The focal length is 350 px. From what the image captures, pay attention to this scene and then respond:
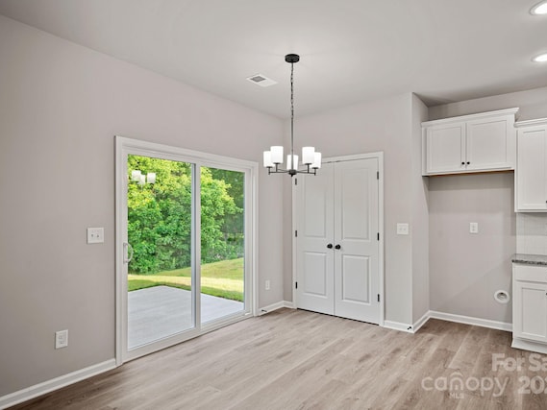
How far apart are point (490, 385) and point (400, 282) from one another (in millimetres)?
1490

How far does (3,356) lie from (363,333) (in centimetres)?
331

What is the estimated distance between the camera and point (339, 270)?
4644mm

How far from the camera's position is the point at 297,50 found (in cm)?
305

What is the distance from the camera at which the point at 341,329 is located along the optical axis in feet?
13.5

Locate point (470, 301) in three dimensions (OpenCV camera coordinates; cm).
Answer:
(246, 121, 430)

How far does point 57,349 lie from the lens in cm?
281

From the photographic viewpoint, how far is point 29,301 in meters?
2.68

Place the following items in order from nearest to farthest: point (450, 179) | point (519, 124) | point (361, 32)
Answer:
point (361, 32)
point (519, 124)
point (450, 179)

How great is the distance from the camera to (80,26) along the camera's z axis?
106 inches

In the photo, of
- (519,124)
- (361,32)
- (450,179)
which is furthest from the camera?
(450,179)

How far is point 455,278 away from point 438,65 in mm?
2626

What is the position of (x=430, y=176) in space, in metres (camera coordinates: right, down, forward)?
(2.02, -0.37, 4.45)

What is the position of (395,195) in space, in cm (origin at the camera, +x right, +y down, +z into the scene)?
(148, -12, 421)

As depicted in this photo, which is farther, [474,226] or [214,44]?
[474,226]

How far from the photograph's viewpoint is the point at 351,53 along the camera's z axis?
3092 millimetres

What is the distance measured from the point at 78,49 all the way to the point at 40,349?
2414 mm

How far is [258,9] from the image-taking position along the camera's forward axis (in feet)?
7.99

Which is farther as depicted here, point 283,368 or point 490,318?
point 490,318

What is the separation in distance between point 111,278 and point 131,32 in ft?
6.81

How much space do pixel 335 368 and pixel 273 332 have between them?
108cm

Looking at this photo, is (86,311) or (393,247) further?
(393,247)

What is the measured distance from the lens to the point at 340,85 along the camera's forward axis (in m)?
3.89
